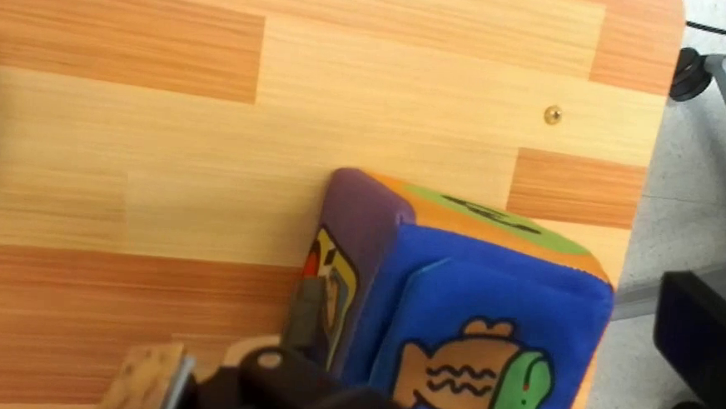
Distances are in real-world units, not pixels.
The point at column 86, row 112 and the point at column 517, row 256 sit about 6.1 in from each other.
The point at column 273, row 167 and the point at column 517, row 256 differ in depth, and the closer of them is the point at column 517, row 256.
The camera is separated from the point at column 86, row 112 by 8.7 in.
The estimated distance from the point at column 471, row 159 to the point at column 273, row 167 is 3.2 in.
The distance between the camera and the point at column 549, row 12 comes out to 9.8 in.
